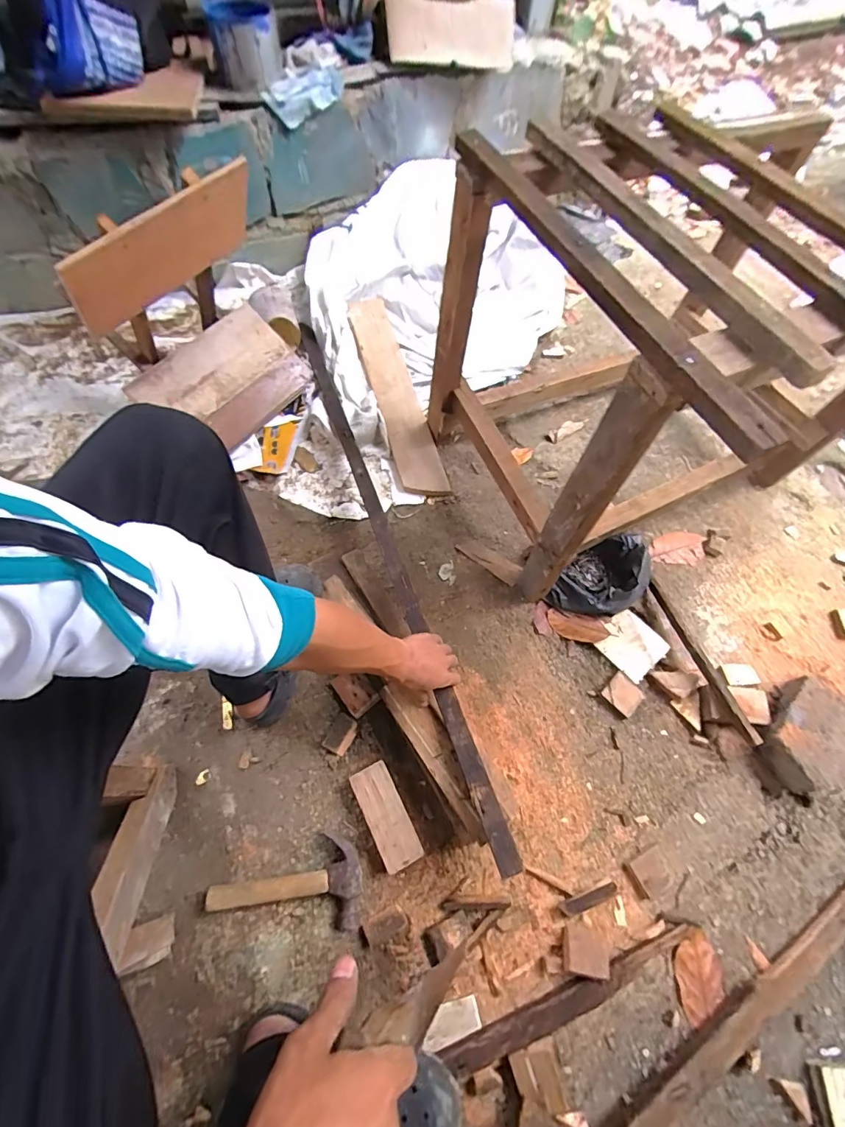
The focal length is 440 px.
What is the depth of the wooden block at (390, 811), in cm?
69.8
